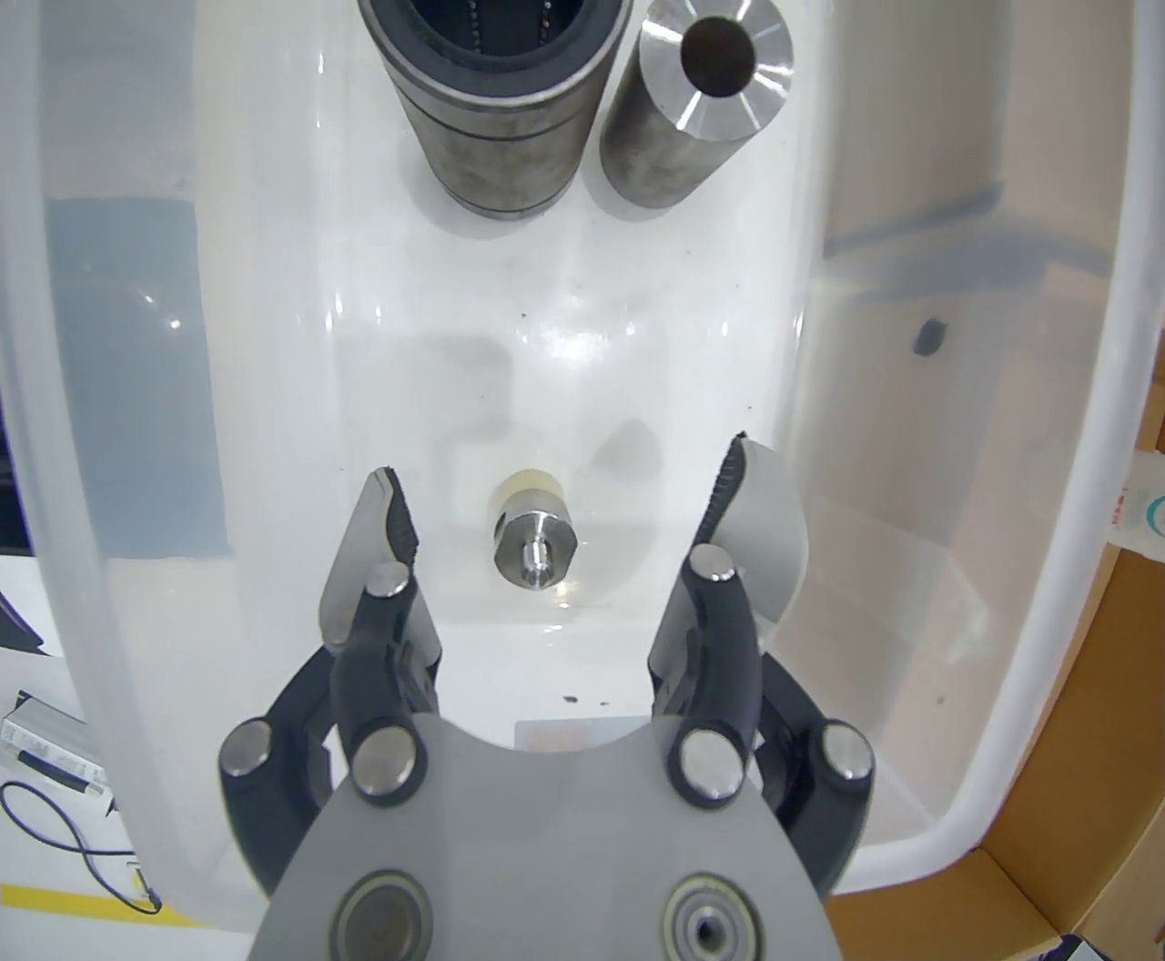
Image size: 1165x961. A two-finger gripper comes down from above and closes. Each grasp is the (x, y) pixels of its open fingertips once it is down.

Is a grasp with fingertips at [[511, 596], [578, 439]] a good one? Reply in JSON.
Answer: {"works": true}

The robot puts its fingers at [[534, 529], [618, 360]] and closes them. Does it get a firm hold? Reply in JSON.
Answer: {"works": false, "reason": "finger_hits_object"}

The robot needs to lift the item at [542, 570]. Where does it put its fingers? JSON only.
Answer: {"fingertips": [[467, 525], [597, 511]]}

